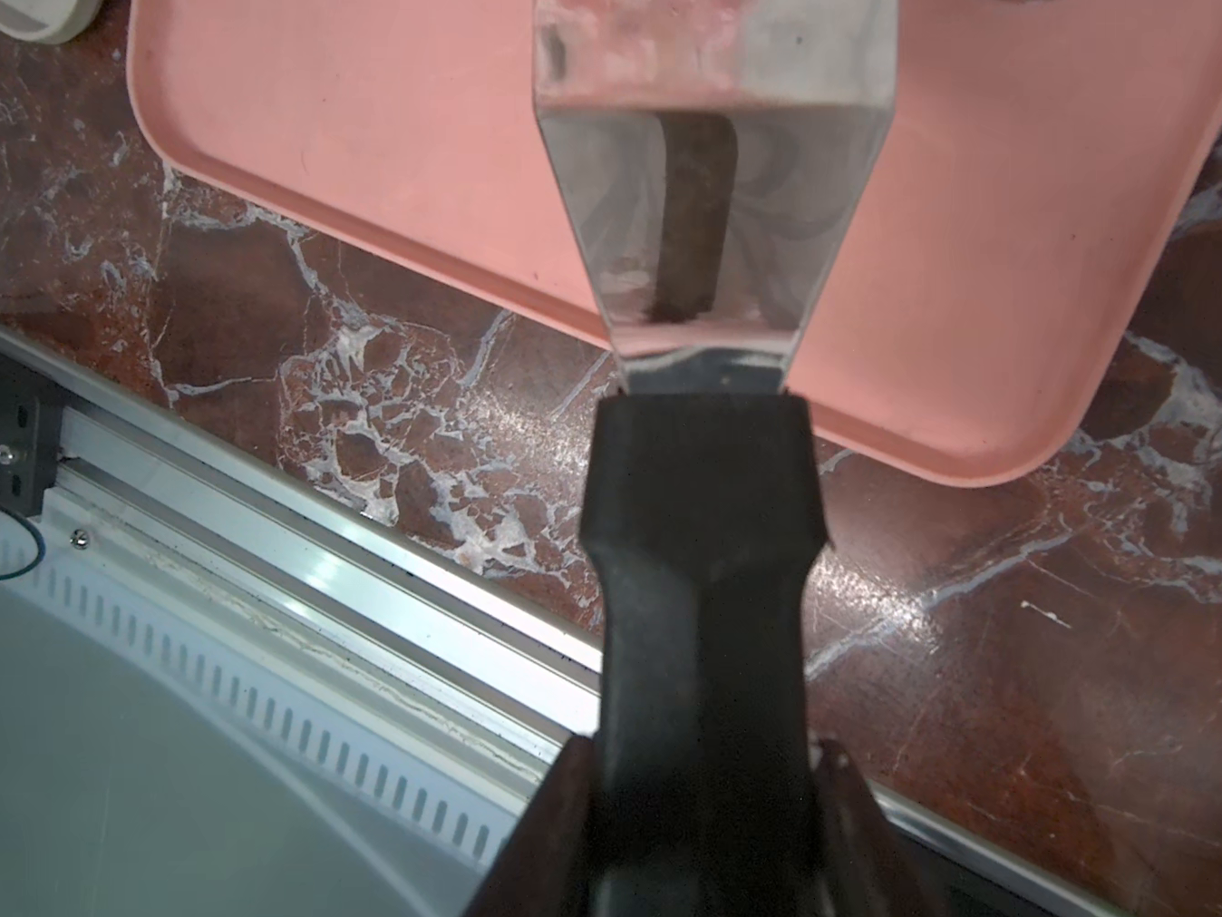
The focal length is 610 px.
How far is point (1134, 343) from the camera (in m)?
0.19
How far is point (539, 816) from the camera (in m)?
0.07
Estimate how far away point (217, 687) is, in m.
0.31
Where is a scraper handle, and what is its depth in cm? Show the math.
Pixel: (715, 773)
Edge pixels: (603, 671), (801, 671)
Span in the image = 801 - 603 = 198 px
Actual span ~ 2.4 cm
Depth = focal length * actual span / span in the image = 610 * 2.4 / 198 = 7.4 cm
